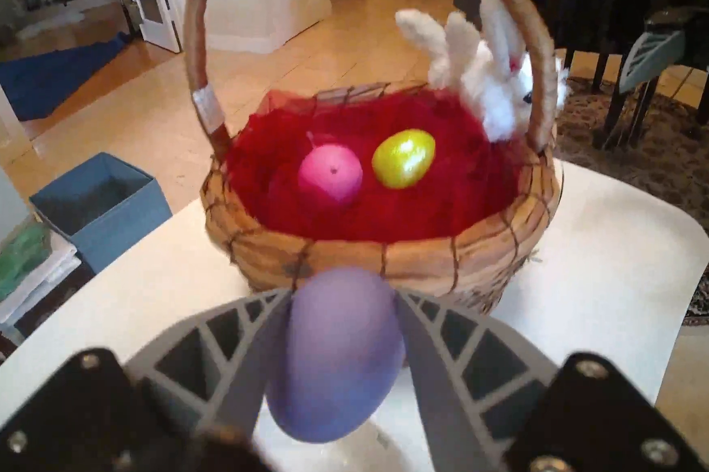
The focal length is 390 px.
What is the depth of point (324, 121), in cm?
34.0
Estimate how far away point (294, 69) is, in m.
2.717
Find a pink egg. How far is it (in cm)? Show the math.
Location: (330, 170)
Edges: (298, 175), (362, 175)
Span in the image = 362 - 298 = 64 px
True span: about 3.9 cm
Depth = focal length * true span / span in the image = 390 * 3.9 / 64 = 23.8 cm
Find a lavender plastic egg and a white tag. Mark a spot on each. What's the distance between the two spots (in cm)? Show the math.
Lavender plastic egg: pixel (341, 357), depth: about 11.0 cm
White tag: pixel (212, 117), depth: about 25.9 cm
Gap in the image plane: about 12.8 cm
Depth gap = 25.9 - 11.0 = 14.9 cm
Total distance = sqrt(gap in the image plane^2 + depth gap^2) = sqrt(12.8^2 + 14.9^2) = 19.6 cm
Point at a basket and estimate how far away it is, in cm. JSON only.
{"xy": [471, 265], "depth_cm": 19.1}
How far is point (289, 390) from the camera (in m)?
0.110
